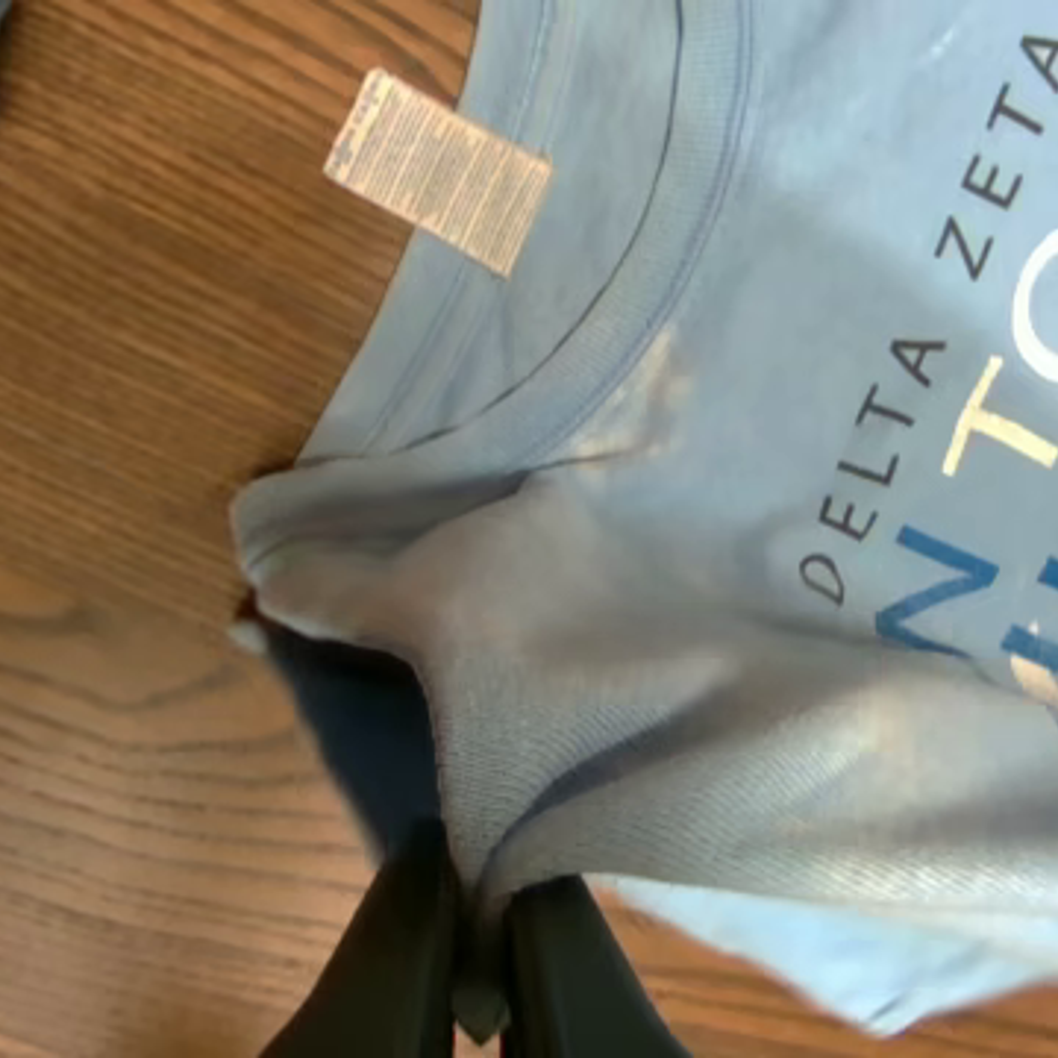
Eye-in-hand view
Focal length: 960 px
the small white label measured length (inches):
1.9
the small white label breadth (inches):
1.0
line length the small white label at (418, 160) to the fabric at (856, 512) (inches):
5.5
